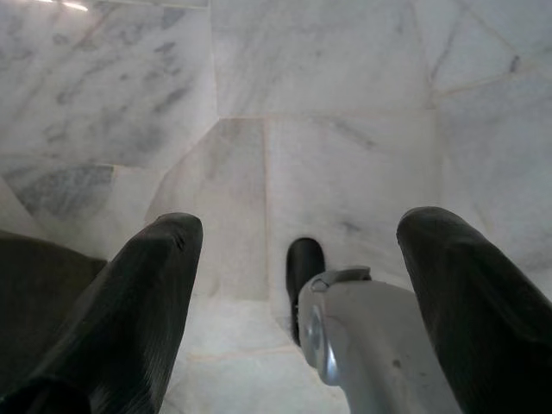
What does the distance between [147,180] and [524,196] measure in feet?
2.280

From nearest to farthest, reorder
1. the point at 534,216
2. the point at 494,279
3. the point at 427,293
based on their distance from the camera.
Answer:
1. the point at 494,279
2. the point at 427,293
3. the point at 534,216

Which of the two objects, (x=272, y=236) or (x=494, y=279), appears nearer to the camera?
(x=494, y=279)

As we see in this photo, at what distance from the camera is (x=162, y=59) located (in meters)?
0.659

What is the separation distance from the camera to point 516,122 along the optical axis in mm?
639

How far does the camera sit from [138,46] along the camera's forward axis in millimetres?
661

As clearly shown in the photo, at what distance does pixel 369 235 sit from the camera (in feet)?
2.091

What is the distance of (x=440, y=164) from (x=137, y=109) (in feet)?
1.875

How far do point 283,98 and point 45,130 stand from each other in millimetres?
455

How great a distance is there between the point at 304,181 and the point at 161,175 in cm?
26.5

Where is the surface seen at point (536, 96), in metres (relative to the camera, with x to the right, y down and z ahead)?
(0.475, -0.201, 0.639)

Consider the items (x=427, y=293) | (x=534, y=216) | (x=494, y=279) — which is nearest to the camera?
(x=494, y=279)

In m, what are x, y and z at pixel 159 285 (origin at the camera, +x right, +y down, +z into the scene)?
(-0.023, 0.016, 0.068)

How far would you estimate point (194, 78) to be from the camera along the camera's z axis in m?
0.656

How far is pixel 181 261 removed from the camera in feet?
0.267

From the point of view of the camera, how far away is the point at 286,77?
0.651 m

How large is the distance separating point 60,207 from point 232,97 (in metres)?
0.383

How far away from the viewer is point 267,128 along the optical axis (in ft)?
2.130

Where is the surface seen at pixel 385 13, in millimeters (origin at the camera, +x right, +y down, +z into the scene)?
(201, -358, 649)

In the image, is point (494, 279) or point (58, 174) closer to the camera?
point (494, 279)

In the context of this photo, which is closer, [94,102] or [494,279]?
[494,279]

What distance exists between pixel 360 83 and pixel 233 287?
0.444 meters

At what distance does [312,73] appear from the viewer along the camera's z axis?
2.132 feet
